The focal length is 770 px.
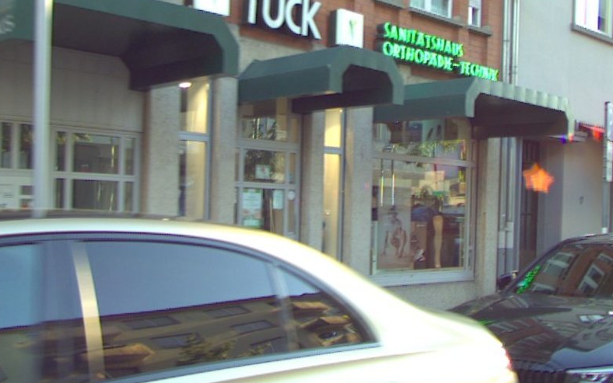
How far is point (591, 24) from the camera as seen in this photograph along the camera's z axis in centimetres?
1453

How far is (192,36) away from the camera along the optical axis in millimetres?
6459

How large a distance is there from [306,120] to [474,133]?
3552 mm

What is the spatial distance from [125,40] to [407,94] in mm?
2862

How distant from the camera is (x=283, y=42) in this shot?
28.3 ft

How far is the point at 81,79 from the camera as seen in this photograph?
22.7 feet

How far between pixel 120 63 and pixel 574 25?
9146mm

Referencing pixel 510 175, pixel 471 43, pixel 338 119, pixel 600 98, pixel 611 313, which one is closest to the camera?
pixel 611 313

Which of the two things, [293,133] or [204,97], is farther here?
[293,133]

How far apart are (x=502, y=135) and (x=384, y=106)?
115 inches

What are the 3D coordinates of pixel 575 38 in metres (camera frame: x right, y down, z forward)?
(4.47, -2.47, 13.70)

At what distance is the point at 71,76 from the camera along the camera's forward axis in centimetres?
684

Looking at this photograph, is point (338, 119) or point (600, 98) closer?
point (338, 119)

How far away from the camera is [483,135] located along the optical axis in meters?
11.7

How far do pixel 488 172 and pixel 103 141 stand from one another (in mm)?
6021

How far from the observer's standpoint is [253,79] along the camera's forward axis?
8040 millimetres

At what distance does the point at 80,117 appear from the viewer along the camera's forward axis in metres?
6.91

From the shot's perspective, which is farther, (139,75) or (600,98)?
(600,98)

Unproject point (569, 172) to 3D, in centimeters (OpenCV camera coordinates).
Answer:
(437, -30, 1365)

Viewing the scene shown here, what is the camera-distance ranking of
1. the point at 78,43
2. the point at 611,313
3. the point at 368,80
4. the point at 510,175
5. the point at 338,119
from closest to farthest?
the point at 611,313, the point at 78,43, the point at 368,80, the point at 338,119, the point at 510,175

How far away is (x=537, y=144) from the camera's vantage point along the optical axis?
13.7m

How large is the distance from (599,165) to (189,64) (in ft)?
32.7

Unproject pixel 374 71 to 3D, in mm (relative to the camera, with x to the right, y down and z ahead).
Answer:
(672, -1182, 8035)
